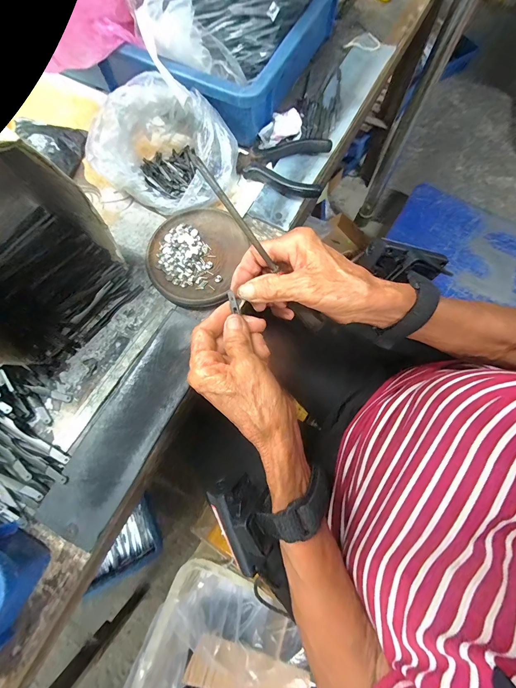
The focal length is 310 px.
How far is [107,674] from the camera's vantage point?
727mm

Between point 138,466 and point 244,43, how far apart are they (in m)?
0.46

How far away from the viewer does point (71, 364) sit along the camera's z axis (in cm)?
30.9

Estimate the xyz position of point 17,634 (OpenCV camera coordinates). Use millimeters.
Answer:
(-190, 229, 244)

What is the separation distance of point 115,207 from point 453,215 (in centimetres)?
103.0

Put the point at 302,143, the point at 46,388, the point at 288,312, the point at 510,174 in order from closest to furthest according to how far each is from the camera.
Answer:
the point at 288,312, the point at 46,388, the point at 302,143, the point at 510,174

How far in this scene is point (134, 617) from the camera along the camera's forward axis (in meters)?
0.75

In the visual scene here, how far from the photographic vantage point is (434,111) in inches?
50.37

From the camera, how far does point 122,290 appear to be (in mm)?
331

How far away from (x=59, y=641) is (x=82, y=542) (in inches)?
19.97

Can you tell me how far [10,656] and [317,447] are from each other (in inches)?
14.20

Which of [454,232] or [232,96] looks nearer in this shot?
[232,96]

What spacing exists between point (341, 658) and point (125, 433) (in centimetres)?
23.2

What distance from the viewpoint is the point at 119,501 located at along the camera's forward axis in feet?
0.88

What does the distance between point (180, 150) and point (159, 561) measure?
90.2 centimetres

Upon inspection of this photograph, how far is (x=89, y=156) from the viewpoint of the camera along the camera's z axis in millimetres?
321

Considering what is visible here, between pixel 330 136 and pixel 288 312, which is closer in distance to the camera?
pixel 288 312

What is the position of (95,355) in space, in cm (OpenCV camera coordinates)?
(-16.4, 1.1, 31.2)

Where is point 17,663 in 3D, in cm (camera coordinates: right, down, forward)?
(-18.6, 24.8, 24.0)

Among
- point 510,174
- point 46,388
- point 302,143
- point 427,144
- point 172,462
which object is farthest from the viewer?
point 427,144

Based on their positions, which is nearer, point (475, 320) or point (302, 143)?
point (475, 320)

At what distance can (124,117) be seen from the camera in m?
0.32

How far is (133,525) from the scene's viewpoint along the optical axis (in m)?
0.77
